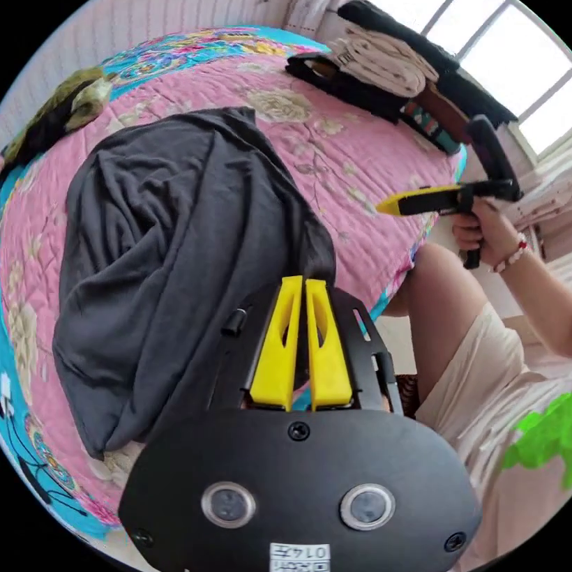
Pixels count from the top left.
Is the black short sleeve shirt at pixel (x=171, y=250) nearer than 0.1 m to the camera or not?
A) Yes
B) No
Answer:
B
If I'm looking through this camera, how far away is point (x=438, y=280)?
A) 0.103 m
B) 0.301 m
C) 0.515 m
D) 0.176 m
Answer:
B
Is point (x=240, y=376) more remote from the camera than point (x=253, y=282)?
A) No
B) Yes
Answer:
A
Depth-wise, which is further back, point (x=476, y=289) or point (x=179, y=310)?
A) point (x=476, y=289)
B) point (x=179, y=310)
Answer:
A
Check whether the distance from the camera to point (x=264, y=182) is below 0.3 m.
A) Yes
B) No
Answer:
A
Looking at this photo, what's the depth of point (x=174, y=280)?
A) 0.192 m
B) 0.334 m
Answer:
A
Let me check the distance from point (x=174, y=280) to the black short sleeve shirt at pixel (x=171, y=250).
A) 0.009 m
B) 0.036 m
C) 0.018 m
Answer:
B
